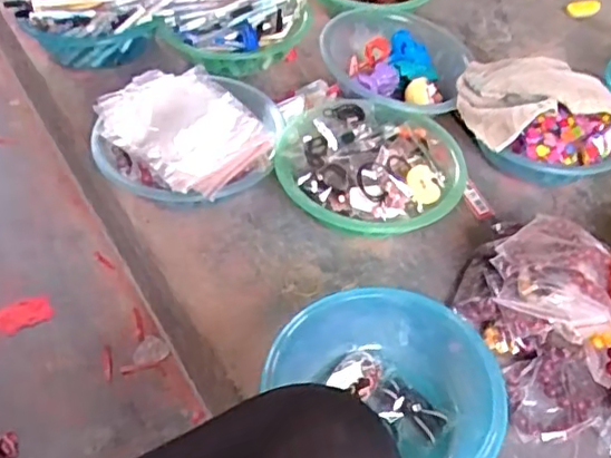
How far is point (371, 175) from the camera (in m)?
0.830
